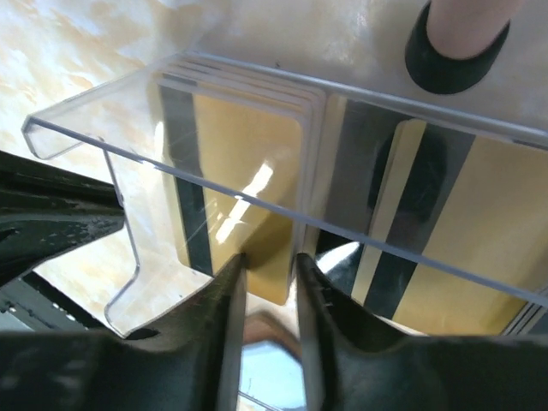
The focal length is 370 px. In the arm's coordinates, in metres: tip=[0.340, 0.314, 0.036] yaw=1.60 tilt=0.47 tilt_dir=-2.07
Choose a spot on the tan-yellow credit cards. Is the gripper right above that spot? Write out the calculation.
Tan-yellow credit cards: pixel (248, 163)
Where the gripper would land: (272, 259)
Gap right in the image ≈ -0.004 m
Gap up in the image ≈ 0.048 m
Image right, in the arm's axes = (cos(yaw), sin(yaw)) = (cos(1.60), sin(1.60)) = (-0.029, 1.000)
Image up, in the arm's axes = (-sin(yaw), cos(yaw)) = (-1.000, -0.029)
Move = gap right × image right + gap up × image up = -0.004 × (-0.029, 1.000) + 0.048 × (-1.000, -0.029) = (-0.048, -0.005) m
Goal = tip + move = (0.340, 0.314) + (-0.048, -0.005) = (0.292, 0.309) m
Length of the move = √((-0.048)² + (-0.005)²) = 0.048 m
Lined up (within 0.02 m)? 0.048 ≥ 0.02, so no
